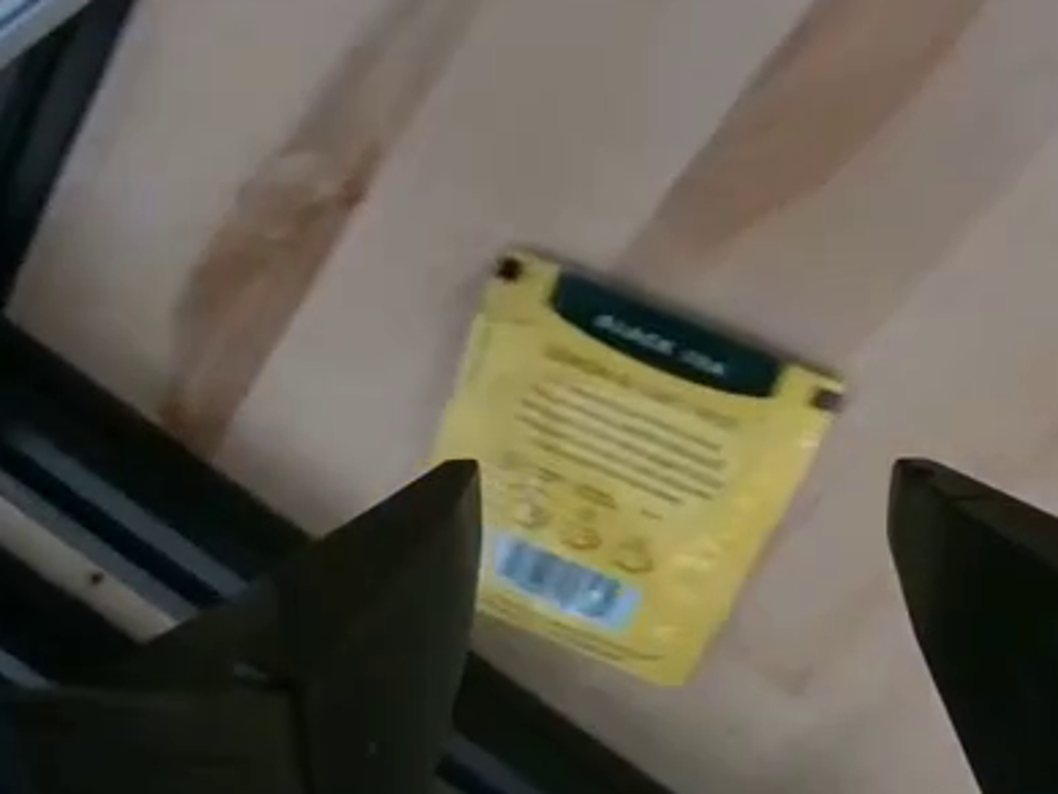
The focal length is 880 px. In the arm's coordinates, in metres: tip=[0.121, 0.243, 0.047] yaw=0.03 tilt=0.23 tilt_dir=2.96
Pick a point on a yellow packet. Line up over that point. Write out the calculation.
Yellow packet: pixel (640, 428)
Where the gripper would land: (742, 377)
Offset right in the image ≈ -0.018 m
Offset up in the image ≈ -0.010 m
Image right, in the arm's axes = (cos(yaw), sin(yaw)) = (cos(0.03), sin(0.03)) = (1.000, 0.030)
Image up, in the arm's axes = (-sin(yaw), cos(yaw)) = (-0.030, 1.000)
Move = offset right × image right + offset up × image up = -0.018 × (1.000, 0.030) + (-0.010) × (-0.030, 1.000) = (-0.018, -0.011) m
Target = tip + move = (0.121, 0.243) + (-0.018, -0.011) = (0.103, 0.232) m
Distance to move = √((-0.018)² + (-0.011)²) = 0.021 m
Lined up before moving (within 0.02 m)? 0.021 ≥ 0.02, so no
